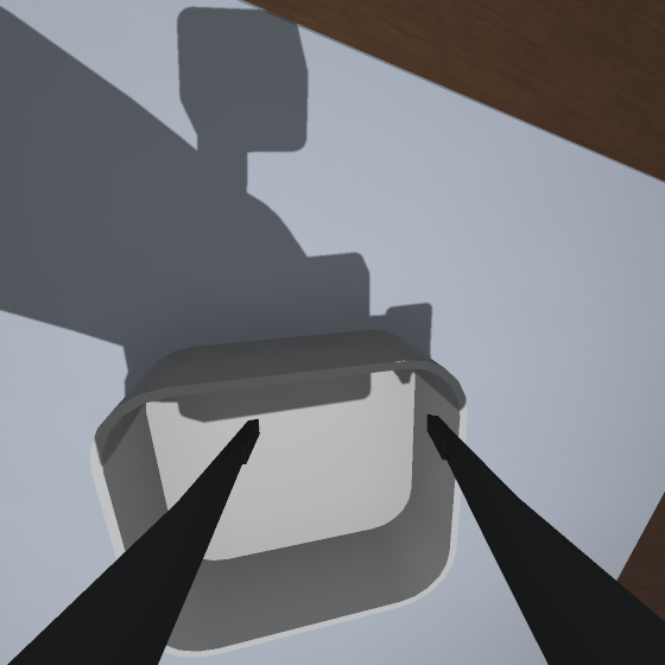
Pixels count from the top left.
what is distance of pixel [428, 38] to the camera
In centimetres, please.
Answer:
about 72.4 centimetres
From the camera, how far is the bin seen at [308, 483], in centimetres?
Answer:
about 20.3 centimetres
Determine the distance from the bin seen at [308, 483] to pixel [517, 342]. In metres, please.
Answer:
about 0.161 metres
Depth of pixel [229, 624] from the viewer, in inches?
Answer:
about 6.7 inches
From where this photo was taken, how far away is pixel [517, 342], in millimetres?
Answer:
about 210 millimetres
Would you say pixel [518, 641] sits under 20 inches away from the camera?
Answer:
yes
